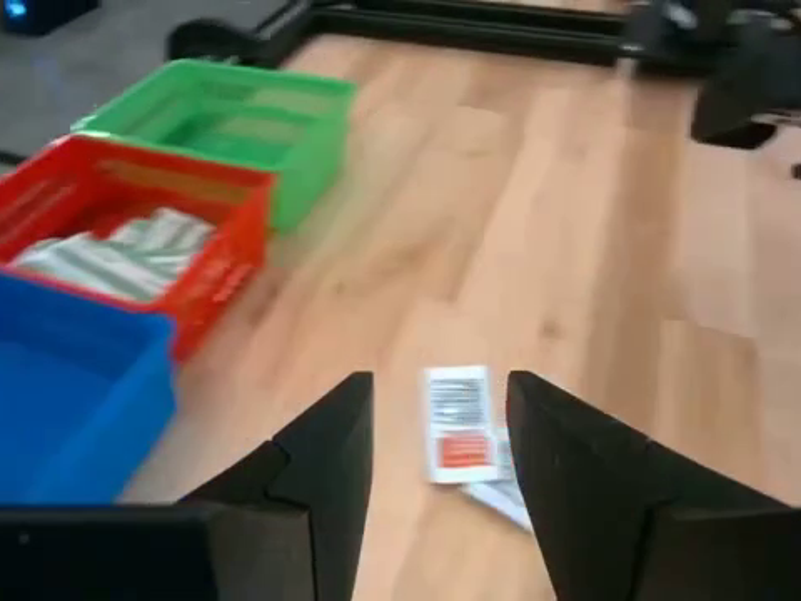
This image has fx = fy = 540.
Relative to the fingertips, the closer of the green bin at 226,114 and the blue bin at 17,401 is the blue bin.
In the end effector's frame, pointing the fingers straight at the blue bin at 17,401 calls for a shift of 20 centimeters left and 8 centimeters down.
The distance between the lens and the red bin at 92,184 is 35 centimeters.
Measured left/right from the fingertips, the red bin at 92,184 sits 21 centimeters left.
